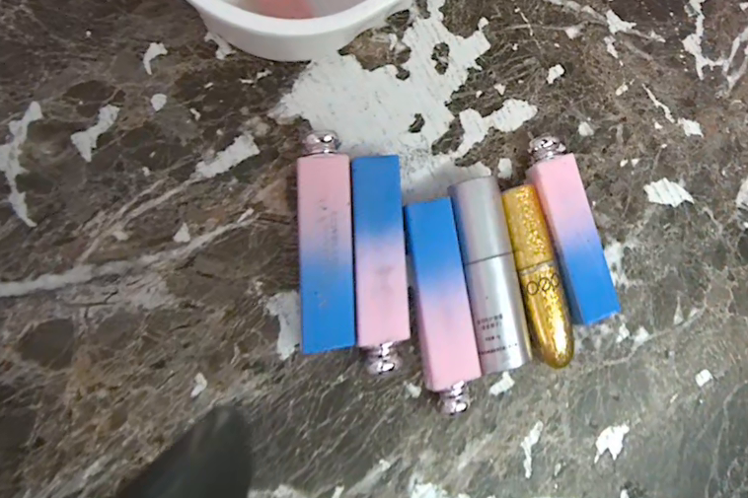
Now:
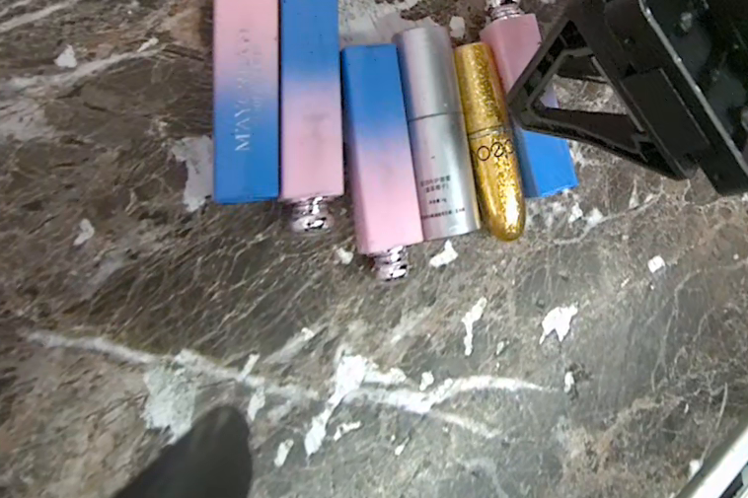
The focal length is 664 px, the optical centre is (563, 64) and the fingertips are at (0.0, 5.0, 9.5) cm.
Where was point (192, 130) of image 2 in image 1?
[283, 286]
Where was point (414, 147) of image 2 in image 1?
[470, 289]
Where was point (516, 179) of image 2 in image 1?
[563, 310]
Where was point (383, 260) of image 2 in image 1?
[447, 395]
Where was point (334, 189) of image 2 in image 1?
[401, 334]
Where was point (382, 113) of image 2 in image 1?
[441, 260]
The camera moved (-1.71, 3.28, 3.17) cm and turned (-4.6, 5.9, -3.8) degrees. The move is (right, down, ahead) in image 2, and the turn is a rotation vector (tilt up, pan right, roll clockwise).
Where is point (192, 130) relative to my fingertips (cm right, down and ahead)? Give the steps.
In image 1: (283, 286)
Lens distortion: small, but non-square pixels can throw off triangulation
Depth ≈ 22.7 cm
Right of the camera ≈ -12.7 cm
Down from the camera ≈ 2.1 cm
Offset = (right, down, depth) − fingertips = (-12.7, 2.1, 22.7) − (0.0, 5.0, 9.5) = (-12.7, -2.9, 13.2) cm
Between the fingers? no
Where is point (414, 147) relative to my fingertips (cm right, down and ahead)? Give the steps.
In image 1: (470, 289)
Lens distortion: small, but non-square pixels can throw off triangulation
Depth ≈ 24.3 cm
Right of the camera ≈ -5.4 cm
Down from the camera ≈ 2.8 cm
Offset = (right, down, depth) − fingertips = (-5.4, 2.8, 24.3) − (0.0, 5.0, 9.5) = (-5.4, -2.2, 14.8) cm
Between the fingers? no
